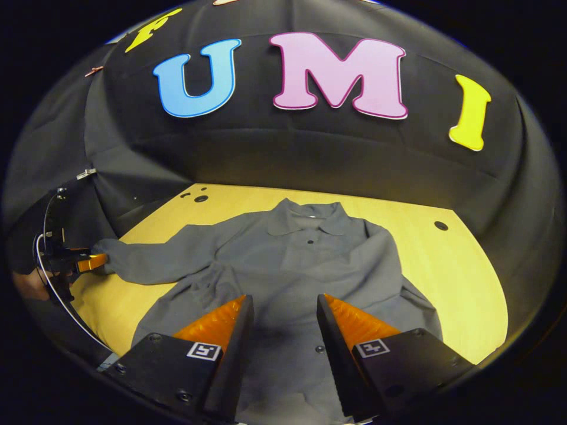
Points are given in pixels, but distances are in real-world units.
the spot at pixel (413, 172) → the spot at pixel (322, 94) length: 15.7 in
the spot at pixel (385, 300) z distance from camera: 10.5 in
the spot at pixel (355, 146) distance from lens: 20.1 in
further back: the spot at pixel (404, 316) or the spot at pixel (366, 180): The spot at pixel (366, 180)
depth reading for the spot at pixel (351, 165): 22.3 in
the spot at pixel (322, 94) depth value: 16.2 in
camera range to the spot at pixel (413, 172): 20.2 in
